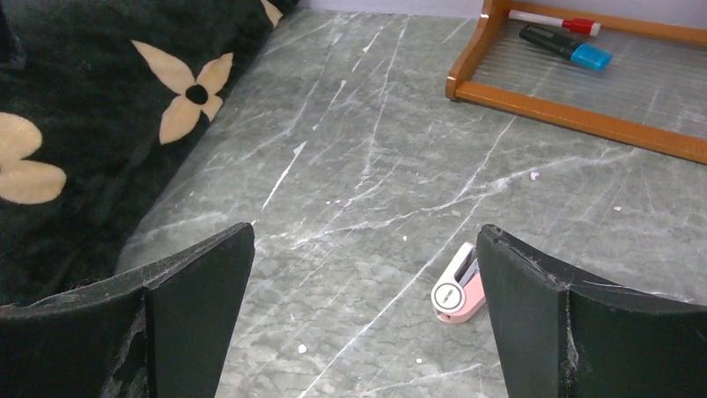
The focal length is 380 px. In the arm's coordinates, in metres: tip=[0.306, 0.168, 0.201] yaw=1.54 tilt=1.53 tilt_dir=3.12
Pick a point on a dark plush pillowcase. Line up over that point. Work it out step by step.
Dark plush pillowcase: at (113, 30)
Where the gripper would land: (423, 357)
Offset right in the picture ≈ -0.294 m
Offset up in the picture ≈ 0.300 m
Picture right, in the arm's axes = (cos(yaw), sin(yaw)) = (cos(1.54), sin(1.54)) = (0.031, 1.000)
Picture up, in the arm's axes = (-sin(yaw), cos(yaw)) = (-1.000, 0.031)
Move = offset right · picture right + offset up · picture up = -0.294 · (0.031, 1.000) + 0.300 · (-1.000, 0.031) = (-0.309, -0.285) m
New position = tip + move = (0.306, 0.168) + (-0.309, -0.285) = (-0.003, -0.117) m
Distance to move = √((-0.309)² + (-0.285)²) = 0.420 m
Lined up before the move (within 0.02 m)? 0.420 ≥ 0.02, so no
